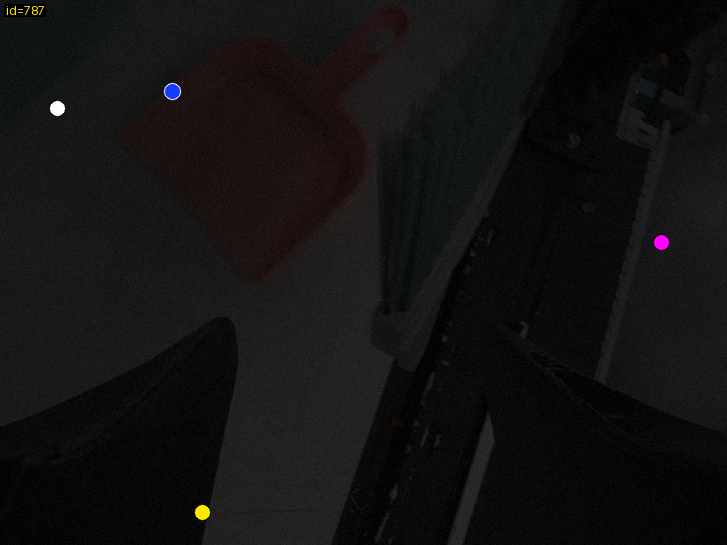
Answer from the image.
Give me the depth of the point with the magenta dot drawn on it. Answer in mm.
roughly 430 millimeters
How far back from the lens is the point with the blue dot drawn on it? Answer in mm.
roughly 368 millimeters
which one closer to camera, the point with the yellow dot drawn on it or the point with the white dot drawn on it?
the point with the yellow dot drawn on it
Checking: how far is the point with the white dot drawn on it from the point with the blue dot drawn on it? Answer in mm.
roughly 81 millimeters
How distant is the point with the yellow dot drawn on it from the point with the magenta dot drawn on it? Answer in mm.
roughly 419 millimeters
